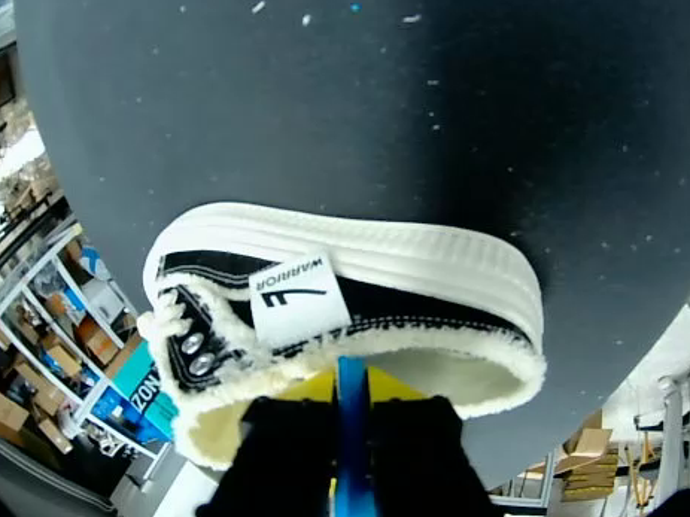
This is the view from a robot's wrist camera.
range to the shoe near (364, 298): 11 cm.
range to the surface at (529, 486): 137 cm.
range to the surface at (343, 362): 10 cm.
